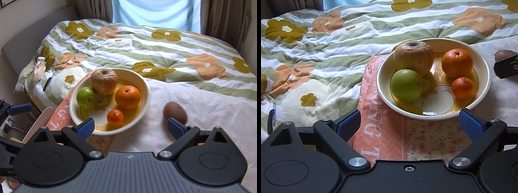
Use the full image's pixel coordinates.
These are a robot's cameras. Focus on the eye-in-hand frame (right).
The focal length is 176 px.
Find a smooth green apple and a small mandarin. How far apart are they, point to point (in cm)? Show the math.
Smooth green apple: pixel (405, 85), depth ≈ 26.5 cm
Small mandarin: pixel (463, 88), depth ≈ 26.3 cm
Offset in the image plane ≈ 8.9 cm
Depth offset = 26.5 − 26.3 = 0.2 cm
Distance = √(offset in the image plane² + depth offset²) = √(8.9² + 0.2²) = 8.9 cm
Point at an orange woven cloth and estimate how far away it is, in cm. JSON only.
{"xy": [390, 138], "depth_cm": 25.0}
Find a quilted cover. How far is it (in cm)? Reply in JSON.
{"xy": [356, 39], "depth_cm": 87.1}
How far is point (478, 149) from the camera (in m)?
0.069
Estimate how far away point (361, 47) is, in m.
0.809
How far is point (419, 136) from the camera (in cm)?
24.7
